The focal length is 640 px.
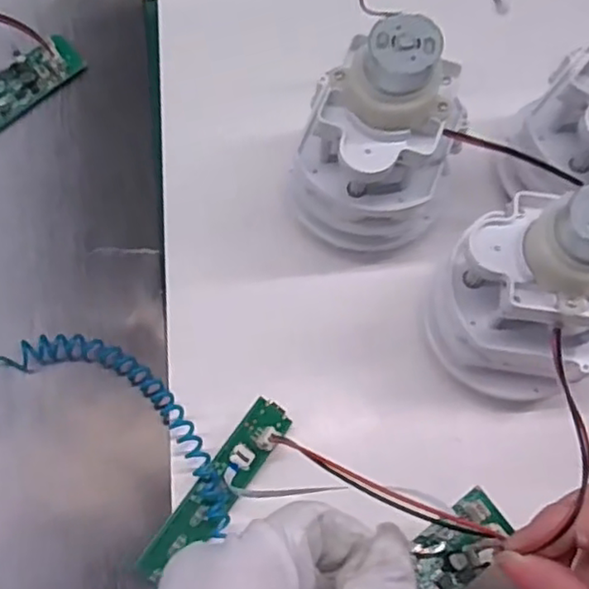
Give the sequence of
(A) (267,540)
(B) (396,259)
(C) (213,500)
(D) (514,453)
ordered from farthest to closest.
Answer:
(B) (396,259)
(D) (514,453)
(C) (213,500)
(A) (267,540)

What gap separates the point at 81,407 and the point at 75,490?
0.114 feet

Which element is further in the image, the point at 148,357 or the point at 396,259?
the point at 396,259

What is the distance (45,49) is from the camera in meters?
0.308

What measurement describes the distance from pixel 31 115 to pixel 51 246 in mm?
71

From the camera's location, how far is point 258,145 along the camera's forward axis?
31.6 centimetres

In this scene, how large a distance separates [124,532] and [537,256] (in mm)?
178

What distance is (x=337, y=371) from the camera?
27.9 centimetres

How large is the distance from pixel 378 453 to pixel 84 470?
122 millimetres

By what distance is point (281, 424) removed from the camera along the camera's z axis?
251 mm

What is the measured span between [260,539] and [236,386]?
9.9 cm

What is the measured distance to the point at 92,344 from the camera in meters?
0.260

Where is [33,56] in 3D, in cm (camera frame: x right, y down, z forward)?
(-12.5, -11.0, 31.3)

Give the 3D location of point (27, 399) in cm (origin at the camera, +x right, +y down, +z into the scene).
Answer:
(-11.2, 4.4, 25.4)

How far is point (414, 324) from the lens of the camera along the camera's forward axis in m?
0.287

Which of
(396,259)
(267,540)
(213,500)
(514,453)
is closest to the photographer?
(267,540)

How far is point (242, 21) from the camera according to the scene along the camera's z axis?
34.4 cm

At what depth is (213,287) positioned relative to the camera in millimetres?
284

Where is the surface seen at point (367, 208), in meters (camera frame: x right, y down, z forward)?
(0.027, -0.032, 0.265)

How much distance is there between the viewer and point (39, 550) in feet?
0.745

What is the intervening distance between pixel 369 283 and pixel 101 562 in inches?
6.52

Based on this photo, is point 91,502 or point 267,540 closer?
point 267,540

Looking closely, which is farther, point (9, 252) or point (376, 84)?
point (9, 252)
